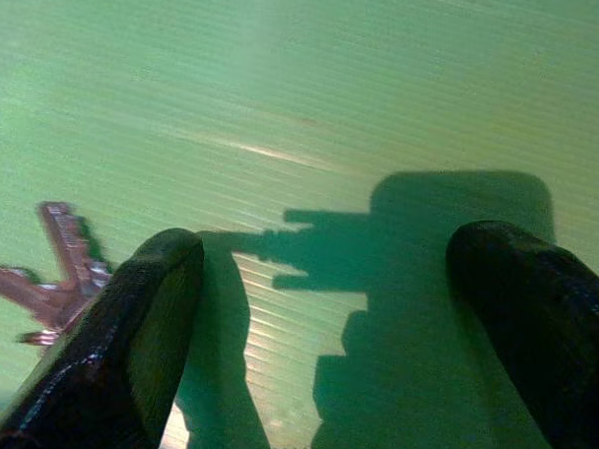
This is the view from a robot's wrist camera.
Depth estimate for pixel (456, 290), please. (Unit: cm) Roughly is fine.
I'd estimate 10cm.

Tell me how far it is between the keys @ (68, 297) and pixel (456, 290). (Unit: cm) Roughly is fine.
Close to 10cm.

Along the viewing direction, how far away is the keys @ (68, 297) in cm? Roughly is fine.
The keys @ (68, 297) sits about 11cm away.

